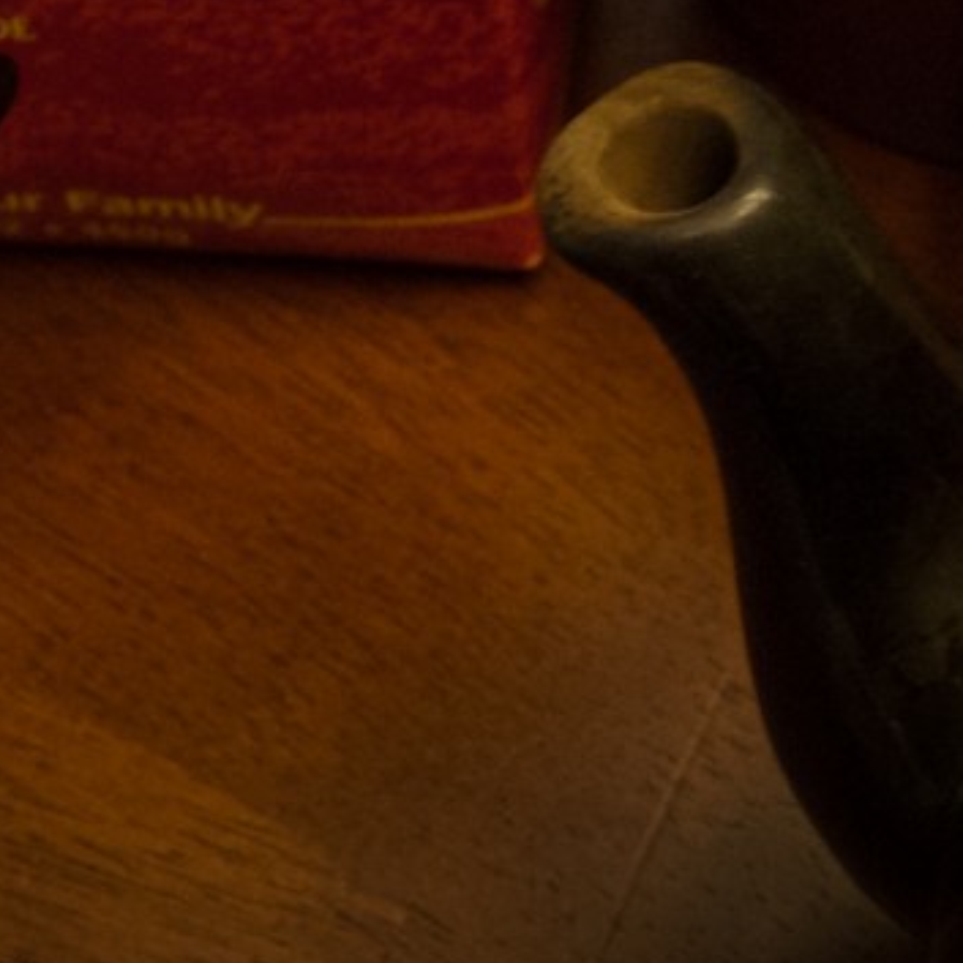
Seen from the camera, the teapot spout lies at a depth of 32.6 cm.
